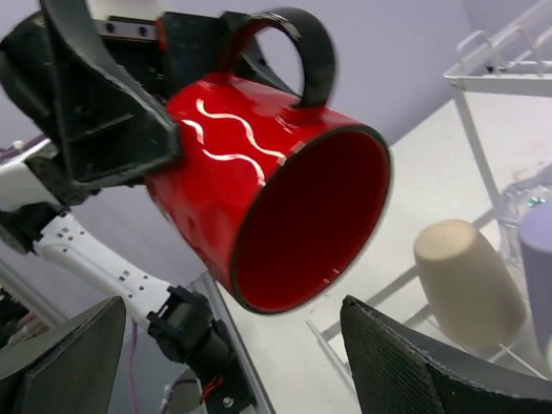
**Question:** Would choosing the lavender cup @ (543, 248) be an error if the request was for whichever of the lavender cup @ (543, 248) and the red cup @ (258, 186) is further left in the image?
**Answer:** yes

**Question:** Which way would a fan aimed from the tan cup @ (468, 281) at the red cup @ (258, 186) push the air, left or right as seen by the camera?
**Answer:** left

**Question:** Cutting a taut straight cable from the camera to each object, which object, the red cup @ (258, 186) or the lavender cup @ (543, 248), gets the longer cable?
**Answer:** the lavender cup

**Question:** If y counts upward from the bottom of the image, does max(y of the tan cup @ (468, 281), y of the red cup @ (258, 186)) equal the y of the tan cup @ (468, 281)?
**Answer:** no

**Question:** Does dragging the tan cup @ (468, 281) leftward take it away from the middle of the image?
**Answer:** no

